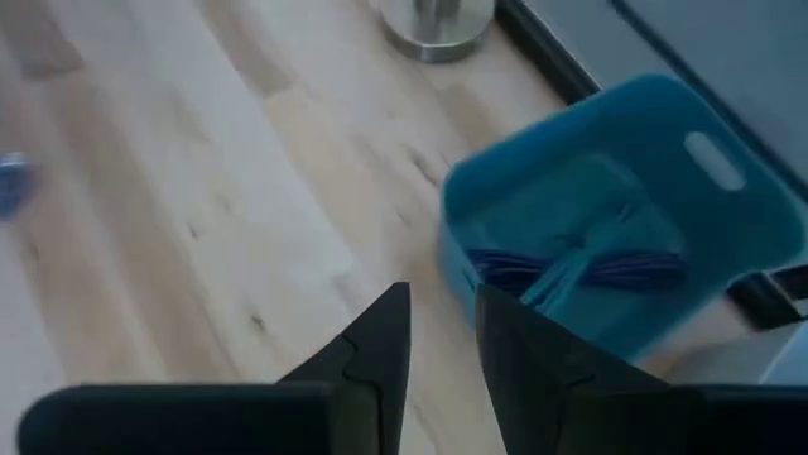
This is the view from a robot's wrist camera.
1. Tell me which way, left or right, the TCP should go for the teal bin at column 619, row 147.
Right.
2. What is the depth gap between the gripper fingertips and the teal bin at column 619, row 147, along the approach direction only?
Around 219 millimetres.
